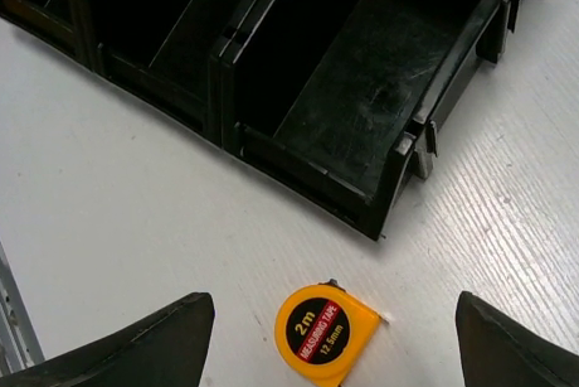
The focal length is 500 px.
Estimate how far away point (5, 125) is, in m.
0.397
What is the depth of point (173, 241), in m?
0.350
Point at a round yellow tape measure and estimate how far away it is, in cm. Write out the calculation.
Location: (324, 327)
Endpoints: (283, 303), (358, 357)
Apparent size = sqrt((358 - 283)**2 + (357 - 303)**2) = 92 px
Physical size ~ 5.6 cm
Depth = focal length * physical size / apparent size = 500 * 5.6 / 92 = 30.4 cm
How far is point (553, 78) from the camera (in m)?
0.313
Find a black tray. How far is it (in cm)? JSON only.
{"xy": [321, 58], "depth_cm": 34.5}
